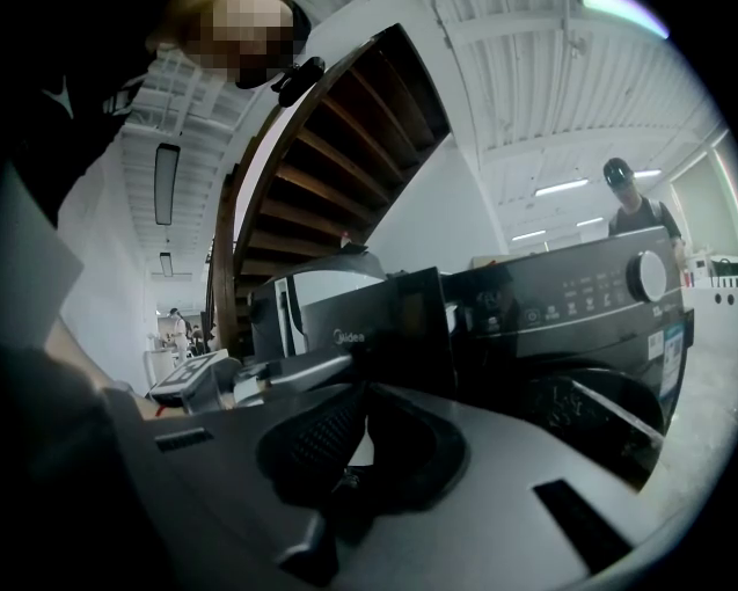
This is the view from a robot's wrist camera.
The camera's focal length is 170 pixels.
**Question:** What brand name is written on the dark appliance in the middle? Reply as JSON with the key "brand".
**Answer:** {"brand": "Midea"}

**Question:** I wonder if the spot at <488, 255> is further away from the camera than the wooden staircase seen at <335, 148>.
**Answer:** yes

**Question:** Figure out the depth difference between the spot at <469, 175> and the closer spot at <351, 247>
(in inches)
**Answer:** 27.2

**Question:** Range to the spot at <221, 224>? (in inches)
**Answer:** 48.1

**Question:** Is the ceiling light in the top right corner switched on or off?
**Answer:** Switched on

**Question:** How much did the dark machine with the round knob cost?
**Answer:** I can't tell its price from this photo.

